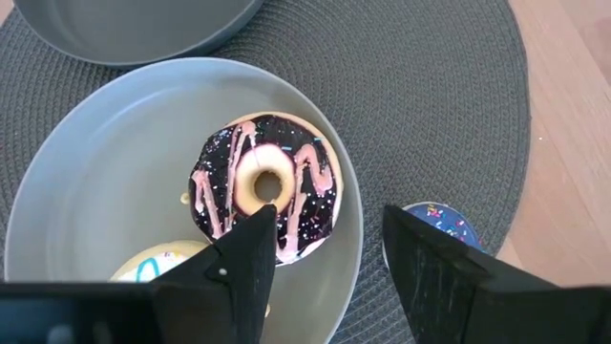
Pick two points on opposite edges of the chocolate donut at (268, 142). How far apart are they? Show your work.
Real size ≈ 7.6 cm
Edge pixels: (199, 158), (338, 209)
Apparent size = √((338 − 199)² + (209 − 158)²) = 148 px
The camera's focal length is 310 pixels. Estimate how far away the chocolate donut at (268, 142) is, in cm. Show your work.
Distance = focal length × real size ÷ apparent size = 310 × 7.6 ÷ 148 = 15.9 cm
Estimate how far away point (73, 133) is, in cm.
18.7
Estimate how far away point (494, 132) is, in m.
0.19
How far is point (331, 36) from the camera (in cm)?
20.9
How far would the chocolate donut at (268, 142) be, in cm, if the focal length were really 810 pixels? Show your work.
Distance = focal length × real size ÷ apparent size = 810 × 7.6 ÷ 148 = 41.6 cm
